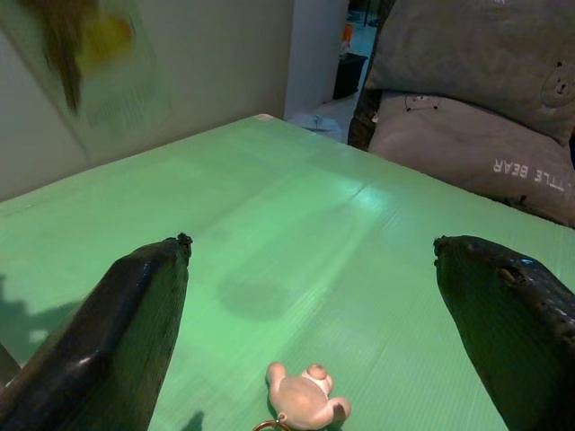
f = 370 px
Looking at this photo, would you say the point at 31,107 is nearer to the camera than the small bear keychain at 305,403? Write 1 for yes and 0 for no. 0
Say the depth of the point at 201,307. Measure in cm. 29.7 cm
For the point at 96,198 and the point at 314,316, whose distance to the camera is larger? the point at 96,198
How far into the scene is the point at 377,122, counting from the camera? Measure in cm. 85.5 cm
